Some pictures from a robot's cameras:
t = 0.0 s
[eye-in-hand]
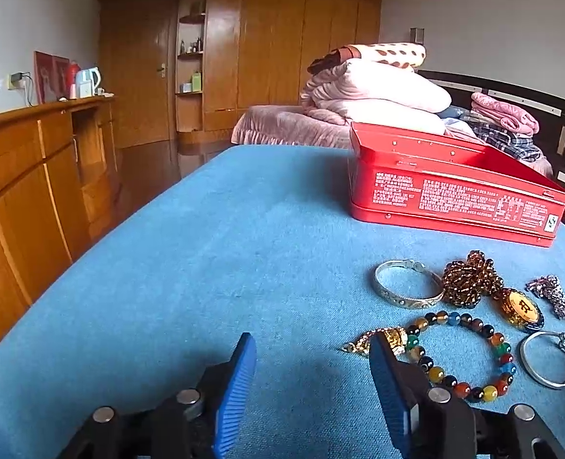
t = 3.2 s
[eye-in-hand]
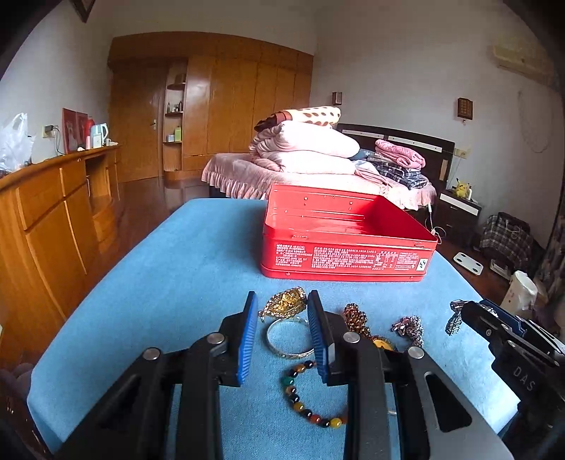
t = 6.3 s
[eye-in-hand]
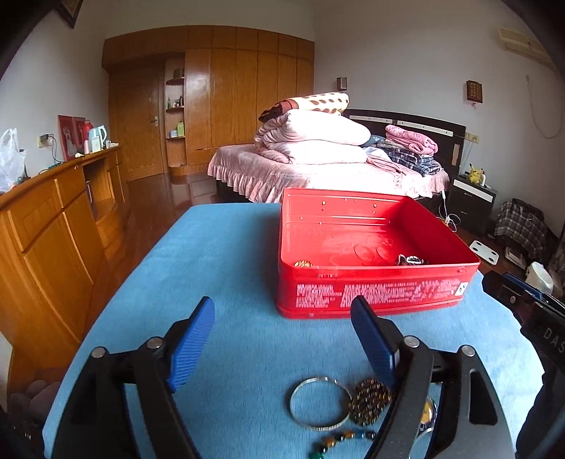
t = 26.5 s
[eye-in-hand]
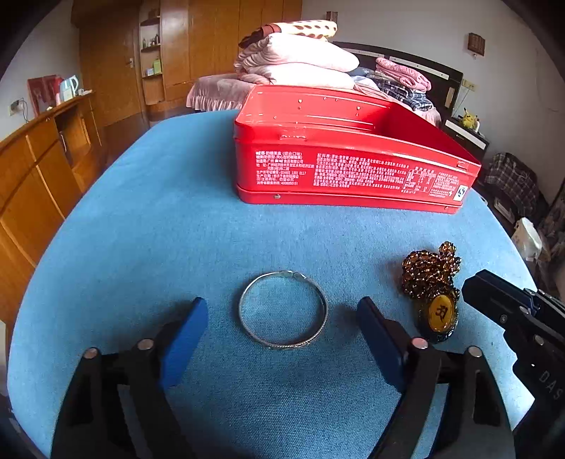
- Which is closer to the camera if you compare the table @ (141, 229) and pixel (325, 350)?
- Pixel (325, 350)
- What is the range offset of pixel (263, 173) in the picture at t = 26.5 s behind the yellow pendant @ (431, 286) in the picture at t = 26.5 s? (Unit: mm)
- 40 mm
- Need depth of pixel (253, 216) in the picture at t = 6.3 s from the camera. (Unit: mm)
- 422 mm
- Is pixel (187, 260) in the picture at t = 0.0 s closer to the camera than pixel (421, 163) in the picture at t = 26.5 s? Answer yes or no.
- No
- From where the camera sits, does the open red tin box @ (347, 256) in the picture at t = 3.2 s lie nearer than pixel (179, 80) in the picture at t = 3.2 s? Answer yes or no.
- Yes
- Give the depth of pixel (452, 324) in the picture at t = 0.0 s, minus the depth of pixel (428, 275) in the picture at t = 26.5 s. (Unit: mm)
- 28 mm
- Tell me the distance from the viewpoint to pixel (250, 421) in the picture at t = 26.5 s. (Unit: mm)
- 75 mm
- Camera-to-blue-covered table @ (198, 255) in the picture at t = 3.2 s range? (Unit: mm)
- 299 mm
